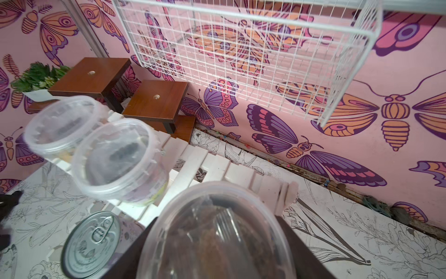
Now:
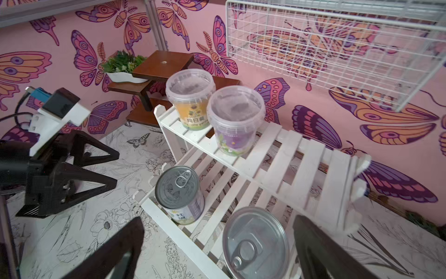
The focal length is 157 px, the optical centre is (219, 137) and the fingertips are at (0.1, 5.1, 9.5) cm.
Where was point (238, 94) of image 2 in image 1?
[127, 130]
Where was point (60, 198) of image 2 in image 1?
out of view
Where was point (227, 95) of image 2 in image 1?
[111, 134]
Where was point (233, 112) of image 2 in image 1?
[112, 163]
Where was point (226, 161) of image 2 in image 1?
[132, 214]
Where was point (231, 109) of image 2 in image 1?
[110, 157]
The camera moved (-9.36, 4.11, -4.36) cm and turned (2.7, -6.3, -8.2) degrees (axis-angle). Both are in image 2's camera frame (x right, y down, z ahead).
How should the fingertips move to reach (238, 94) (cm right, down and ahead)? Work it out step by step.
Same point in image 1: (127, 130)
Lens distortion: small
With the camera's turn undone = (127, 130) rotated by (-2.7, 6.3, 8.2) degrees = (150, 126)
Parallax in x = 150 - 238 = -88 px
Pixels from centre = 150 - 219 = -69 px
Depth = (focal length * move right - pixels from centre * move ahead) / parallax = (157 * (-9.36) - (-69) * (-4.36)) / (-88) = (-1469.52 - 300.84) / (-88) = -1770.36 / (-88) = 20.1 cm
Right of the camera ~ 2.5 cm
Down from the camera ~ -5.1 cm
From the fingertips = (right, down, depth) - fingertips = (2.5, -5.1, 20.1) - (0.1, 5.1, 9.5) = (2.4, -10.2, 10.6) cm
Between the fingers? no
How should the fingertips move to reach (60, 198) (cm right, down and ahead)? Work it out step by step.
Same point in image 1: out of view, so can't triangulate
Depth by eye ~ 21.6 cm
Right of the camera ~ -21.9 cm
Down from the camera ~ 7.9 cm
From the fingertips = (right, down, depth) - fingertips = (-21.9, 7.9, 21.6) - (0.1, 5.1, 9.5) = (-22.0, 2.8, 12.1) cm
Between the fingers? no
